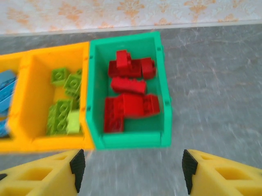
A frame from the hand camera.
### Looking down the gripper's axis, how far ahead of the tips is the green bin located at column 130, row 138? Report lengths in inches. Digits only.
4.9

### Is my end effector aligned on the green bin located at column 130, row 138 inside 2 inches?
no

